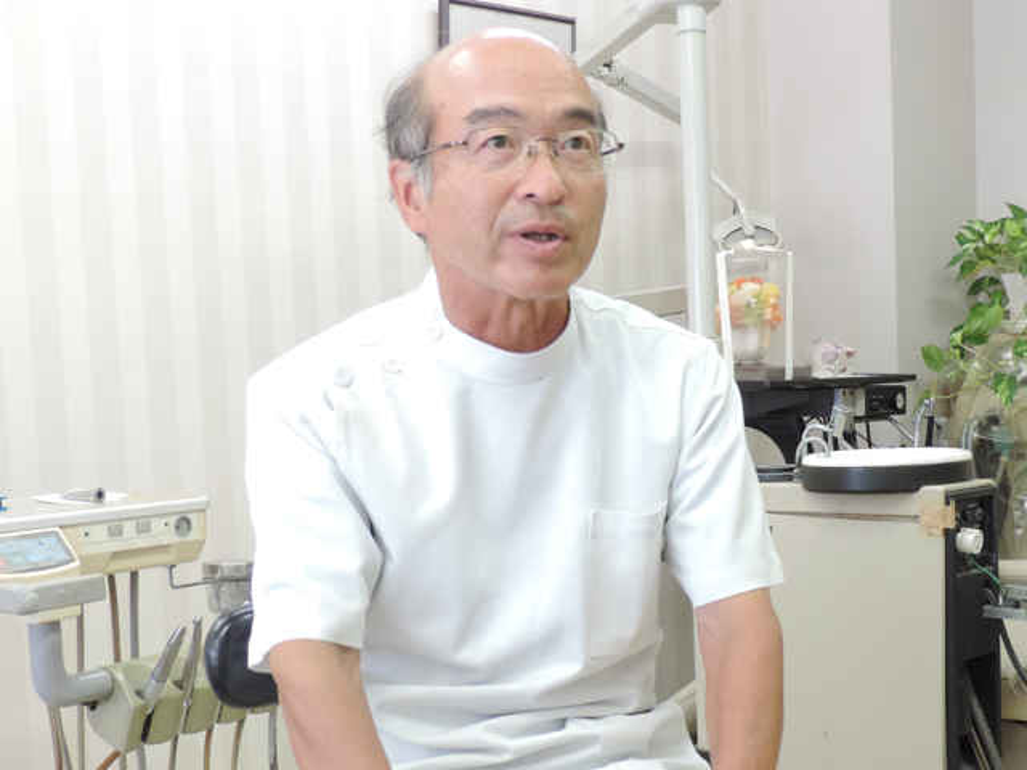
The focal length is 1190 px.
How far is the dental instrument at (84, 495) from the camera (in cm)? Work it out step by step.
Opposite edges: (62, 495), (106, 495)
Actual span ≈ 6.3 cm
Span in the image = 106 - 62 = 44 px
Depth = focal length × actual span / span in the image = 1190 × 6.3 / 44 = 170.4 cm
